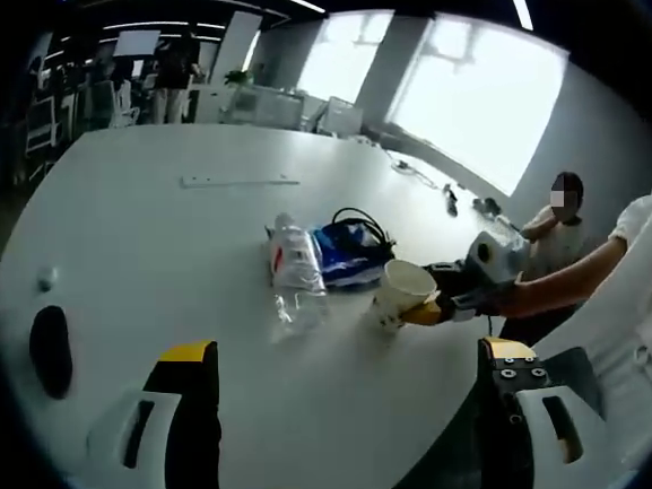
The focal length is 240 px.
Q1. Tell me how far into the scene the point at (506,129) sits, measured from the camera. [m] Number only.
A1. 1.60

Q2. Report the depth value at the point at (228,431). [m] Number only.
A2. 0.15

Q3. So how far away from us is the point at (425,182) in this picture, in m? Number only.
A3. 1.14

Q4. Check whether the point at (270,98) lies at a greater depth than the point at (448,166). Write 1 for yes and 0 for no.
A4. 0

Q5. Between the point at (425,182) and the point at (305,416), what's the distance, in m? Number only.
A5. 1.20

